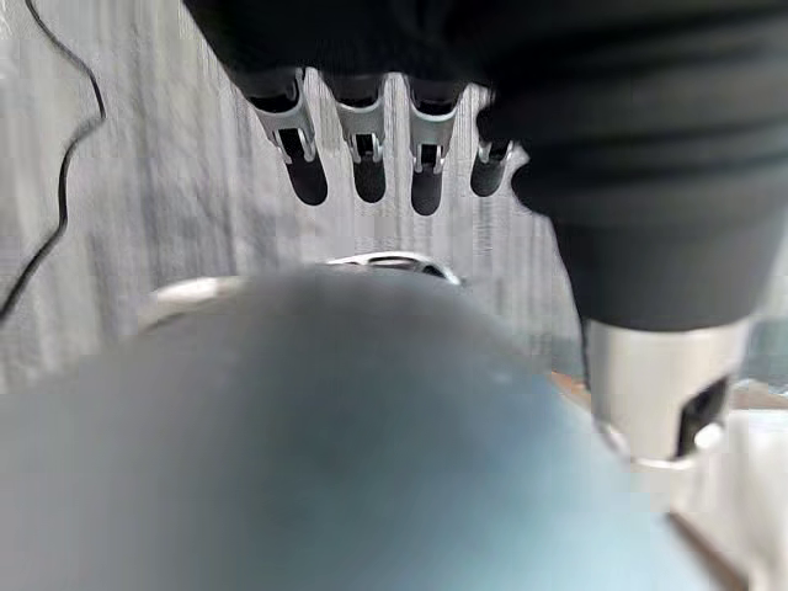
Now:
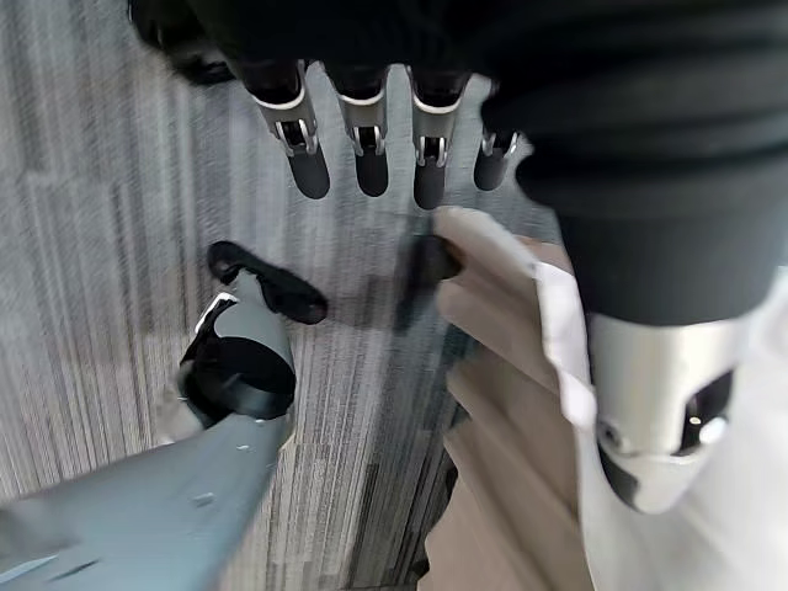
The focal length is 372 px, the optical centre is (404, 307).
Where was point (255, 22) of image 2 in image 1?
on the gripper
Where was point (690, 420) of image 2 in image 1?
on the gripper
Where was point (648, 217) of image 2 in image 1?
on the gripper
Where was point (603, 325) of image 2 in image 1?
on the gripper
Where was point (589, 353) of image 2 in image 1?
on the gripper
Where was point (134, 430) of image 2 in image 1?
out of view
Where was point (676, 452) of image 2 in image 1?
on the gripper
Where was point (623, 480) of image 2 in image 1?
on the gripper
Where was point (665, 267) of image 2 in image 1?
on the gripper
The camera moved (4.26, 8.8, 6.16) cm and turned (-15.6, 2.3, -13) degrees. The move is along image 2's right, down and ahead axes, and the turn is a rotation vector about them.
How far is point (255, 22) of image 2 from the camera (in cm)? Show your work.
In image 1: it moves with the camera, so can't triangulate
Estimated depth ≈ 7.3 cm
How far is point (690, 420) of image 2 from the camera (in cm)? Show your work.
In image 1: it moves with the camera, so can't triangulate
Estimated depth ≈ 8.5 cm
